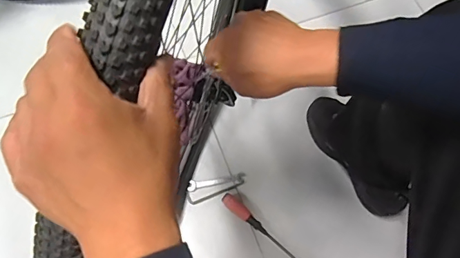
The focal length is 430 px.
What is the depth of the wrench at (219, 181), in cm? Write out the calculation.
Edge pixels: (187, 186), (243, 178)
Physical size across the view ≈ 12.1 cm
Size in the image = √((243 - 187)² + (186 - 178)²) = 57 px
Distance from the camera = focal length × physical size / size in the image = 430 × 12.1 / 57 = 91.3 cm
